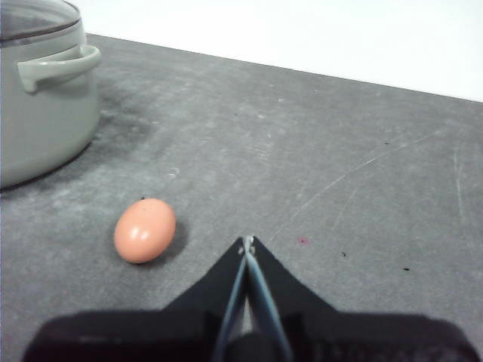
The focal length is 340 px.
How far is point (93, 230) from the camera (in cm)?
29.1
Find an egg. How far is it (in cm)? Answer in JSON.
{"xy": [146, 229], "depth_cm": 25.1}
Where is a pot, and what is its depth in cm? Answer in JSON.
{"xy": [41, 98], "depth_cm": 28.6}
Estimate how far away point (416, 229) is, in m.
0.335
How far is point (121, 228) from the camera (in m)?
0.253
